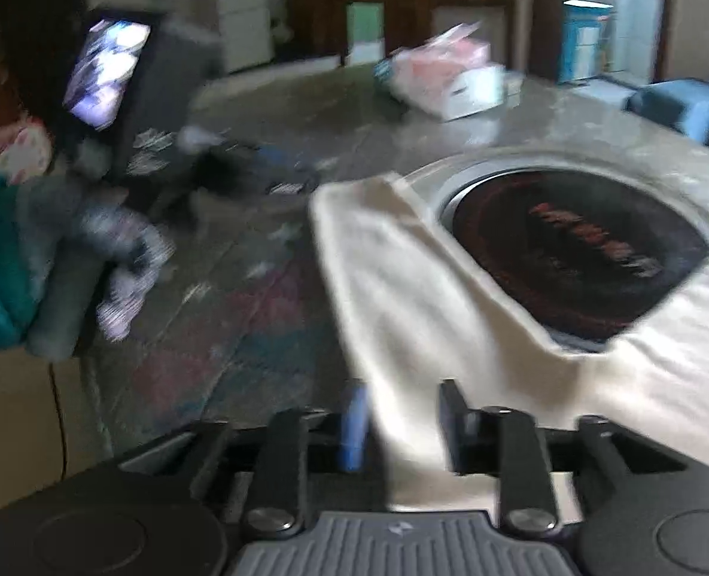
Give the depth of the spot at (181, 403) relative to the camera. (in centimetres)
approximately 21 cm
Give me the range from the camera to the spot at (643, 391). (in centimetres)
approximately 18 cm
What's the additional depth of the spot at (151, 0) compared with the spot at (55, 343)? (in centimetres)
approximately 310 cm
Say the depth of the spot at (327, 52). (in centimetres)
approximately 382 cm
